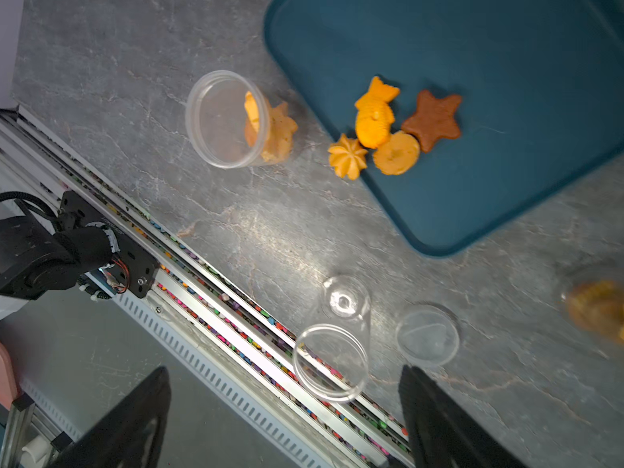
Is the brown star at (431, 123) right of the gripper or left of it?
From the hand's current position, the brown star at (431, 123) is to the right.
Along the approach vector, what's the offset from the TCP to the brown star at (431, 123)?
To be level with the brown star at (431, 123), the gripper must still advance 20.2 cm.
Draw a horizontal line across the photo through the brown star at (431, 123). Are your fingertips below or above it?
The fingertips appear below the brown star at (431, 123) in the photo.
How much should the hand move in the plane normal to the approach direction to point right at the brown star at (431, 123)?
The alignment correction needed for the brown star at (431, 123) in the gripper frame is 13.4 cm to the right and 6.1 cm up.
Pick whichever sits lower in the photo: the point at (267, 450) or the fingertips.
In the photo, the point at (267, 450) appears lower than the fingertips.
